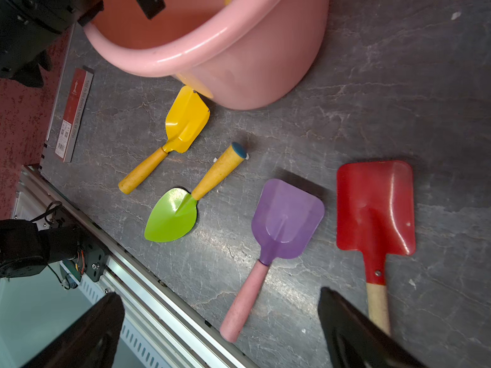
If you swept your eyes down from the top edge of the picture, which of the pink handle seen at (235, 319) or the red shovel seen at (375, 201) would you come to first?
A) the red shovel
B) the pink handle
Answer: A) the red shovel
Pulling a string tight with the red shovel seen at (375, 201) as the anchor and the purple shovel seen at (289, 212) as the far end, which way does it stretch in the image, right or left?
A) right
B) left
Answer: B) left
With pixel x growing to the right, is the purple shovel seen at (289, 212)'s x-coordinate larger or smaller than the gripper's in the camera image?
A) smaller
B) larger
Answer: B) larger
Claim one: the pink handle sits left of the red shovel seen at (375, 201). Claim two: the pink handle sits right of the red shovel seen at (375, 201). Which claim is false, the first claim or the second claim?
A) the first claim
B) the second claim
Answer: B) the second claim
